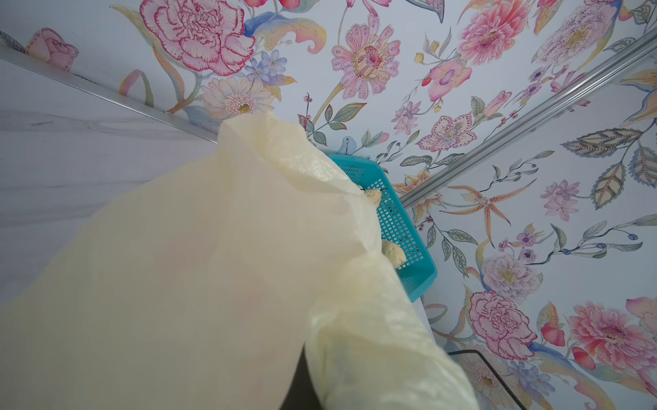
So which is further, point (523,38) or point (140,72)?
a: point (523,38)
b: point (140,72)
a
Who's closer to the camera, point (509,181) or point (507,23)?
a: point (507,23)
b: point (509,181)
a
What's the depth of point (88,104) in this frame?
a: 346 mm
b: 194 mm
c: 620 mm
d: 1108 mm
a
Estimate how far from the lens point (546,14) is.
a: 1867 mm
b: 3811 mm
c: 915 mm
d: 448 mm
d
What distance separates point (448,115) from the camera?
a: 614 mm
b: 331 mm
a
Can you estimate how far point (140,72) is from point (509,181)?
a: 1501 mm
b: 544 mm
c: 2491 mm
d: 904 mm
d
